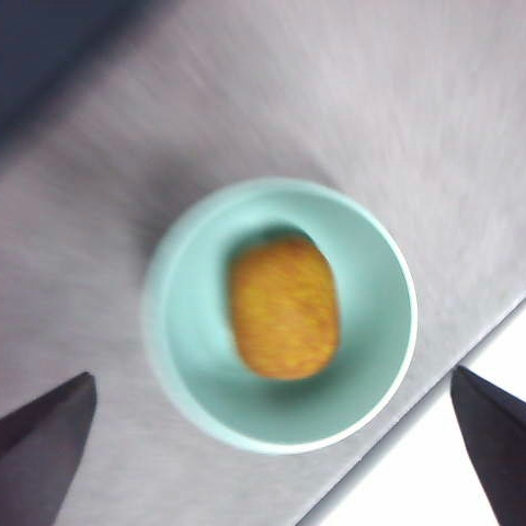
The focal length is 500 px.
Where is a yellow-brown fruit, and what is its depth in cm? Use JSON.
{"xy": [284, 307], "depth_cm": 22.9}
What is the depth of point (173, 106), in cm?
26.4
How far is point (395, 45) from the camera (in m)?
0.269
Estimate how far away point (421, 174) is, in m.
0.274
